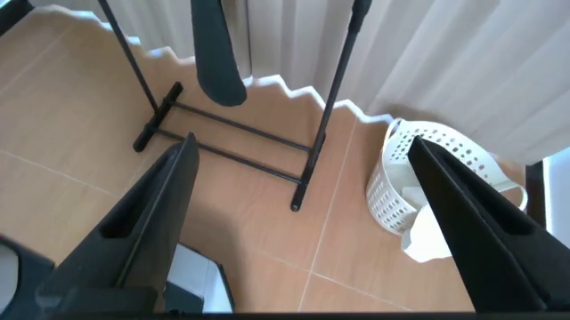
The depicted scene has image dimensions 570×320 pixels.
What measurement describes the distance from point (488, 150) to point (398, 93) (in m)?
0.55

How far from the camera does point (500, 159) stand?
1375 mm

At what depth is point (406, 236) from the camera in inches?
36.19

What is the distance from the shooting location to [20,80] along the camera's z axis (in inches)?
55.02

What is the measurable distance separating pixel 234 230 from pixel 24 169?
2.947ft

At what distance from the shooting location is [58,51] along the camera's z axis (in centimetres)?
151.4

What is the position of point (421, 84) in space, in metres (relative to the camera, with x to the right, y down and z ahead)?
(0.566, -0.310, 1.169)

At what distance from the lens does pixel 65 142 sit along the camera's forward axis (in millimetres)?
1245

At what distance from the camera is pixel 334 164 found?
131.2cm

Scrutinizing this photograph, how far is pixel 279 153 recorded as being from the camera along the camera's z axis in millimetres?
1316

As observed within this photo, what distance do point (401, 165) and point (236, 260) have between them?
81.6 centimetres

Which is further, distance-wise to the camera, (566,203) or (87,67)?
(87,67)

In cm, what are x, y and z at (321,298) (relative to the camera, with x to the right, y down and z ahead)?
(14.1, 51.3, 105.0)

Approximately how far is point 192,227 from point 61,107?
0.90 metres

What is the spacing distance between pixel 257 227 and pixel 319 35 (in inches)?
32.58

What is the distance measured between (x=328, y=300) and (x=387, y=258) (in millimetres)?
293

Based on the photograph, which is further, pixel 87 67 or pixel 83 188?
pixel 87 67

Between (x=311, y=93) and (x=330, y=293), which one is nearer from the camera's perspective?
(x=330, y=293)

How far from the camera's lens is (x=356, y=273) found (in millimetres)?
1096

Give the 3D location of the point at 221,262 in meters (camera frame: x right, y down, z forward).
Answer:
(-0.236, 0.391, 1.077)

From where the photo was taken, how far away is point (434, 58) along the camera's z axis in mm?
1050
